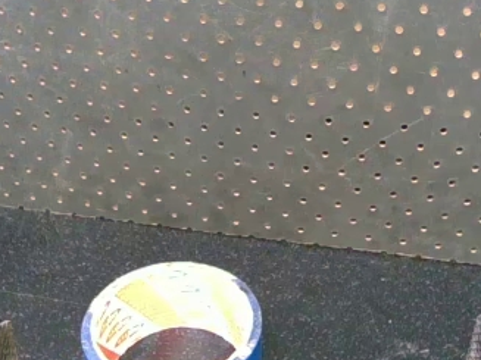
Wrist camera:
jaw tips to the pegboard seen at (367, 84) forward along the gripper's pointing direction (millimetres):
243
fingertips → the tape roll seen at (174, 348) (millimetres):
214
lateral correction for the pegboard seen at (367, 84):
right
